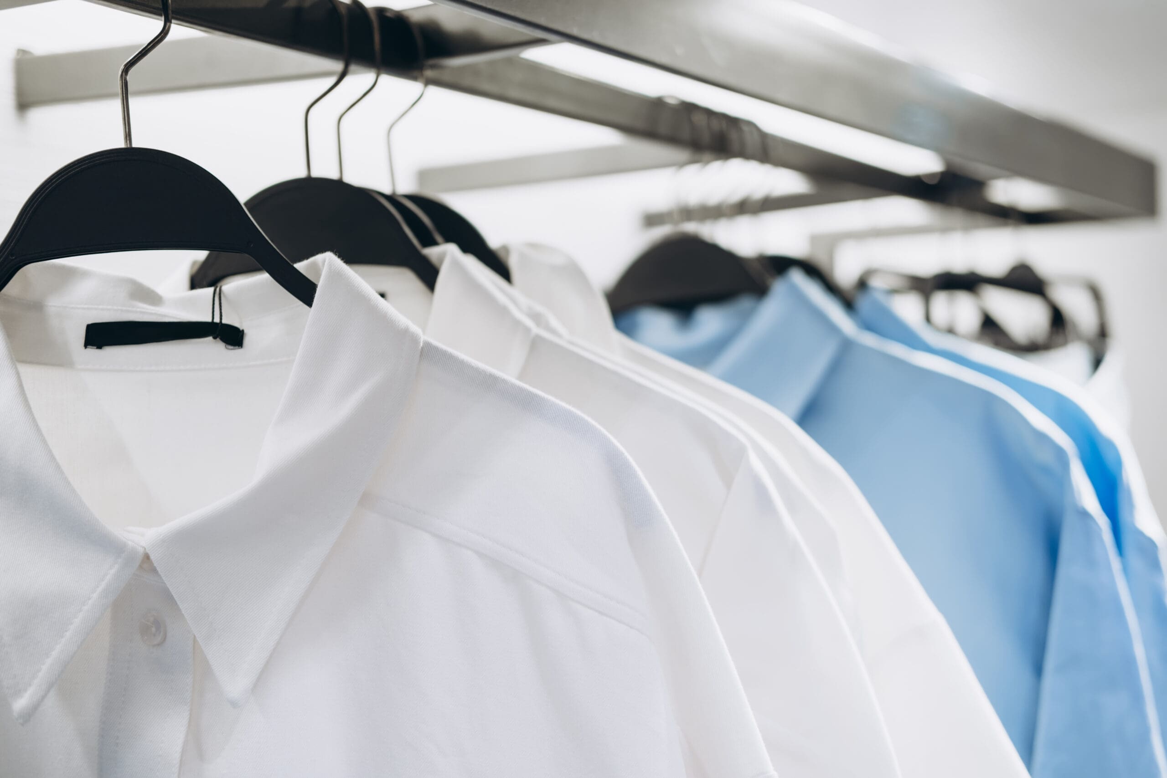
Between the black hanger at pixel [327, 229] and the spot at pixel [302, 406], the one closer to the camera is the spot at pixel [302, 406].
The image puts the spot at pixel [470, 542] at a depth of 25.0 in.
The spot at pixel [1035, 464] is at a depth of 35.0 in.
From the viewpoint of this photo, the spot at pixel [942, 520] is 36.8 in away.
Between the spot at pixel [302, 406] and the black hanger at pixel [327, 229], the distance is 6.3 in.
